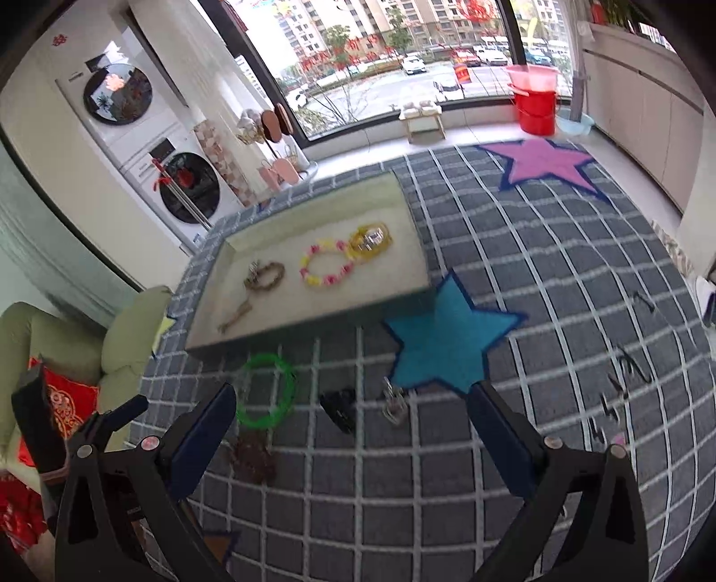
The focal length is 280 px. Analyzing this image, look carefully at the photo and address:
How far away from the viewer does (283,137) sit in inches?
61.56

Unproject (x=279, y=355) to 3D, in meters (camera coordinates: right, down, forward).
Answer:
(-0.072, 0.050, 0.269)

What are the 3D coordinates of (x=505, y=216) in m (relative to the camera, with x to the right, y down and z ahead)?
(0.170, -0.098, 0.257)

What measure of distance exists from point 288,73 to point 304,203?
72.41 inches

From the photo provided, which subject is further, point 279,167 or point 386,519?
point 279,167

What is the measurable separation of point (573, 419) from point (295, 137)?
7.236 feet

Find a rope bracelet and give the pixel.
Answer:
[266, 278]

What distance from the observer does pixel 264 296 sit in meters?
0.326

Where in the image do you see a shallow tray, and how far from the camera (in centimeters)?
[309, 327], 24.4 centimeters

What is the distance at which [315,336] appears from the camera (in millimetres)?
260

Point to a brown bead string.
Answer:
(253, 459)

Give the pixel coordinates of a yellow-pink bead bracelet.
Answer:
(325, 269)

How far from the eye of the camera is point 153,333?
0.579 m

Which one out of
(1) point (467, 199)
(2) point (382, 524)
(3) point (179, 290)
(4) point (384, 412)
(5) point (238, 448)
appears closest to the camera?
(2) point (382, 524)

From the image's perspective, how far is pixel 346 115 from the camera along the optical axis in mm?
1672

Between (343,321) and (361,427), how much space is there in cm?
9.1

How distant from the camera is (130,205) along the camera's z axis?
795 mm

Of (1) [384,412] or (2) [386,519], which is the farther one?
(1) [384,412]

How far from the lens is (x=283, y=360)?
0.261m

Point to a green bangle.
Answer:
(266,390)

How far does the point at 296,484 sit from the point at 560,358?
0.230 meters

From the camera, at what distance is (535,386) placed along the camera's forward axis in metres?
0.162
